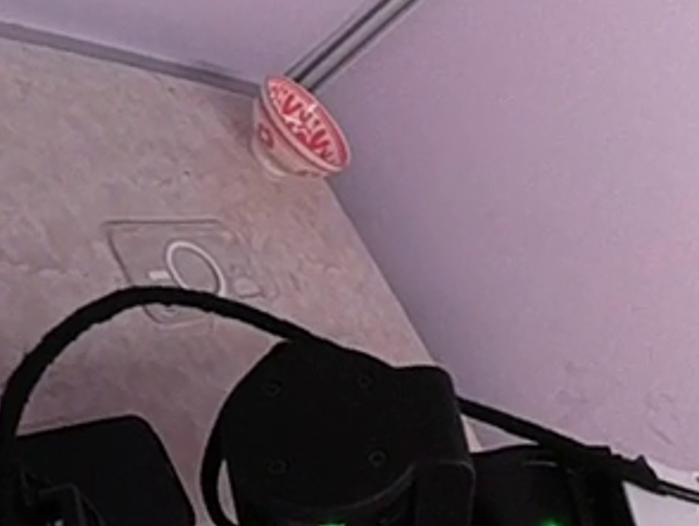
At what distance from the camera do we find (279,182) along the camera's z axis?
2.692ft

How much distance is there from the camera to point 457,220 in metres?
0.929

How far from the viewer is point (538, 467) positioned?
0.273m

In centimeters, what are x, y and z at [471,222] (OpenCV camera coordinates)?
(13.5, -4.5, 92.0)

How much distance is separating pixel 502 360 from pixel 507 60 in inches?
12.77

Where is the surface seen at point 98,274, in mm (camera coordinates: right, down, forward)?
(-160, 7, 522)

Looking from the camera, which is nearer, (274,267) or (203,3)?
(274,267)

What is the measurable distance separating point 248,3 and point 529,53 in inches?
12.02

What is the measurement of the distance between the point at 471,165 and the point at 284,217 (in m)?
0.251

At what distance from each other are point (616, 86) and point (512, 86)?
11.7cm

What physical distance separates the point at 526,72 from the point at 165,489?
2.067 feet

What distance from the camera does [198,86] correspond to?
81.0 cm

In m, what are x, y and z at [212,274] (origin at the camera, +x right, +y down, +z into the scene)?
(-0.102, 0.009, 0.626)

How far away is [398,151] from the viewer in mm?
964

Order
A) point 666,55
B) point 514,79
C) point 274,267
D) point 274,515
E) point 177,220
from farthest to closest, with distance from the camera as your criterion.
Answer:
point 514,79 → point 666,55 → point 274,267 → point 177,220 → point 274,515

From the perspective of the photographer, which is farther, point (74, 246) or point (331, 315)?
point (331, 315)

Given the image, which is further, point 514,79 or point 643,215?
point 514,79

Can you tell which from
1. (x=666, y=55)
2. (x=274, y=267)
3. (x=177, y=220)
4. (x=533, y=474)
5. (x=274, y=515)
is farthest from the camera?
(x=666, y=55)

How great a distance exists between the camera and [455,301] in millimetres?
930

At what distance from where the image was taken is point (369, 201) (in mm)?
981

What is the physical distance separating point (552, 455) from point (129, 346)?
30.4cm

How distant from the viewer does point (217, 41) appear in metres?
0.849

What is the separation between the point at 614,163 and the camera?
2.772ft
